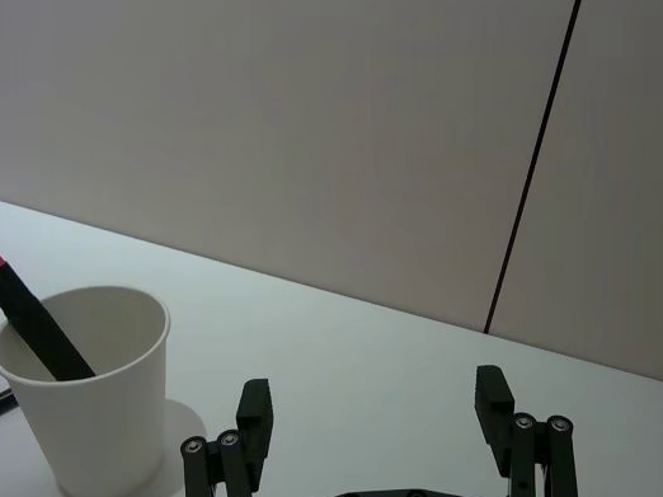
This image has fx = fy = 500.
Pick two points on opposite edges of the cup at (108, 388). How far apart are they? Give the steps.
Physical size ≈ 12.8 cm
Edge pixels: (56, 295), (154, 471)
Size in pixels = √((154 - 56)² + (471 - 295)²) = 201 px
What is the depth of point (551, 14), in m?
0.359
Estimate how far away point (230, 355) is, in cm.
43.9
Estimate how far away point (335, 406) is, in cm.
40.0
